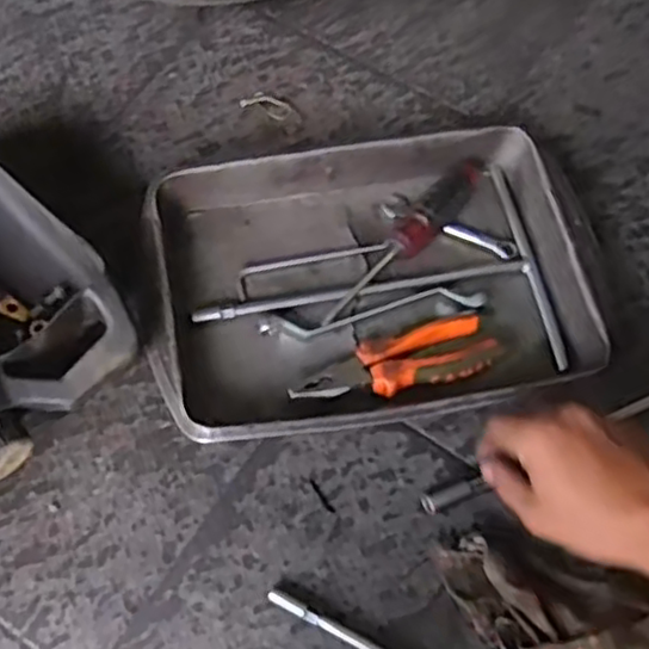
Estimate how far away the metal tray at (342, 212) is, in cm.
64.0
